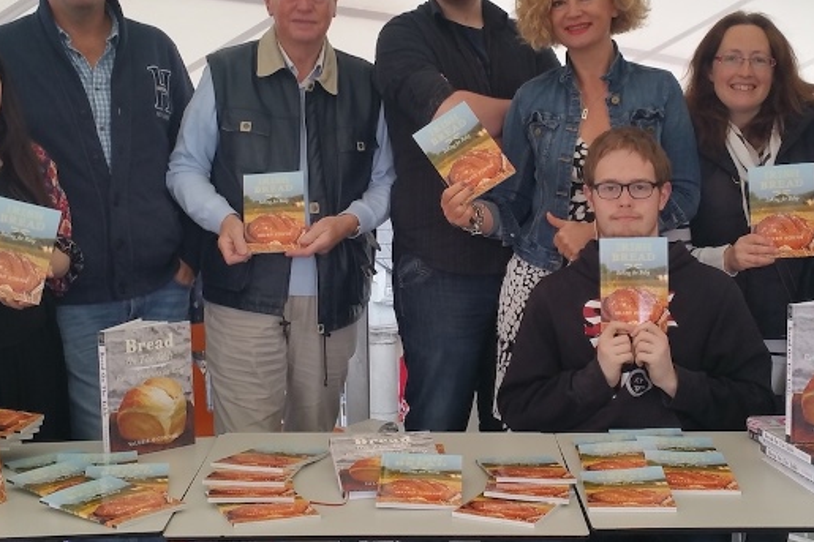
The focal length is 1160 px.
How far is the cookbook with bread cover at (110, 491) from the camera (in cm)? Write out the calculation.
Edges: (41, 501), (169, 491)
True size: about 23.1 cm
Size in pixels = sqrt((169 - 41)^2 + (501 - 491)^2) = 128 px
Distance from the camera = focal length * true size / size in pixels = 1160 * 23.1 / 128 = 209.3 cm
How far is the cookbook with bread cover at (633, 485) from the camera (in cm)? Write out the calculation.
Edges: (580, 488), (670, 488)
True size: about 16.4 cm
Size in pixels = 670 - 580 = 90 px
Distance from the camera = focal length * true size / size in pixels = 1160 * 16.4 / 90 = 211.4 cm
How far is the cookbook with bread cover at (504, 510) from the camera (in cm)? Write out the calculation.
Edges: (458, 506), (546, 515)
True size: about 15.4 cm
Size in pixels = sqrt((546 - 458)^2 + (515 - 506)^2) = 88 px
Distance from the camera = focal length * true size / size in pixels = 1160 * 15.4 / 88 = 203.0 cm
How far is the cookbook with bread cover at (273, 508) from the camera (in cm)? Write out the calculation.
Edges: (222, 515), (313, 506)
True size: about 16.0 cm
Size in pixels = sqrt((313 - 222)^2 + (515 - 506)^2) = 91 px
Distance from the camera = focal length * true size / size in pixels = 1160 * 16.0 / 91 = 204.0 cm
